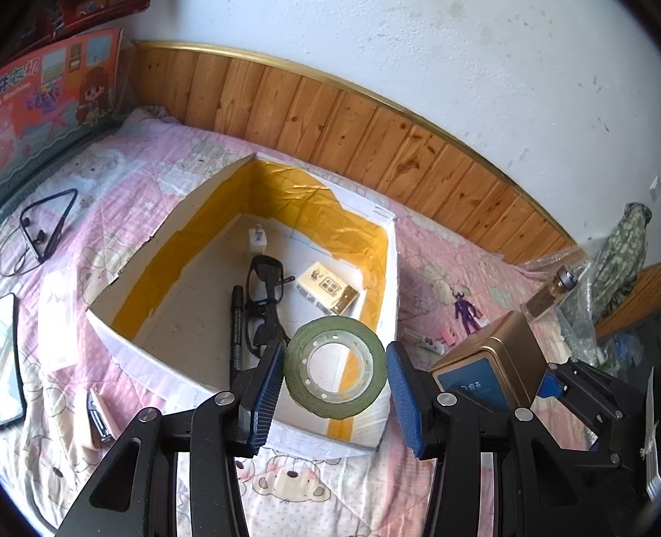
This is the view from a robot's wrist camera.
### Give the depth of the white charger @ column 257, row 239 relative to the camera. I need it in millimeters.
Approximately 328 mm.

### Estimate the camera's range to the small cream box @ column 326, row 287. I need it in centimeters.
Approximately 34.1 cm.

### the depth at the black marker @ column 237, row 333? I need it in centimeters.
Approximately 26.5 cm.

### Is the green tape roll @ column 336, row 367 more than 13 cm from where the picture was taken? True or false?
True.

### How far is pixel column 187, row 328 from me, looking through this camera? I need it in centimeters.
Approximately 25.7 cm.

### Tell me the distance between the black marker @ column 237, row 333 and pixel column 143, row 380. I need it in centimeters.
Approximately 11.3 cm.

